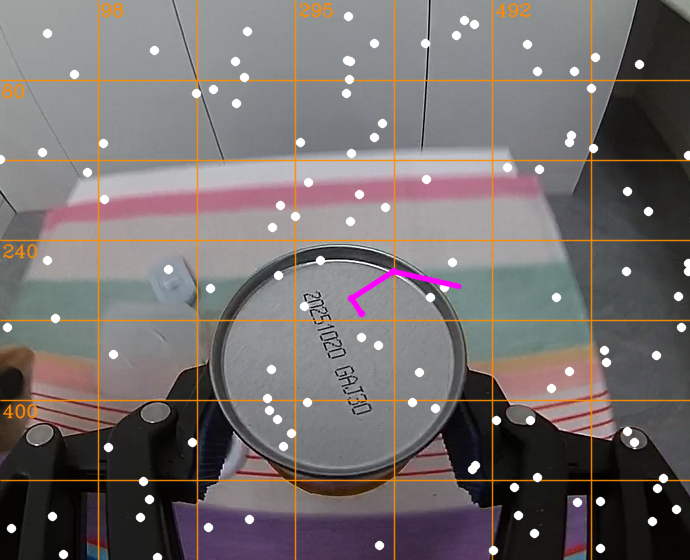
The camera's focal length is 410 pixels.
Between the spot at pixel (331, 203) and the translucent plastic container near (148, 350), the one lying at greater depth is the spot at pixel (331, 203).
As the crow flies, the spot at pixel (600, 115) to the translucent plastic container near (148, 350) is 0.96 metres.
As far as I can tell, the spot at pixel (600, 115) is 0.73 metres from the camera.
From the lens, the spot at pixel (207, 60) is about 0.67 metres away.
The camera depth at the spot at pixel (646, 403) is 0.64 metres.
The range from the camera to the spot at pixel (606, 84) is 0.66 metres.
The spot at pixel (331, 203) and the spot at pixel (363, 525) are 0.28 metres apart.
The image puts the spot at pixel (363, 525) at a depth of 0.23 metres.
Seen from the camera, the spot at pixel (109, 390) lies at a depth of 0.29 metres.
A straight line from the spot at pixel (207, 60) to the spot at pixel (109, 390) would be 0.65 metres long.
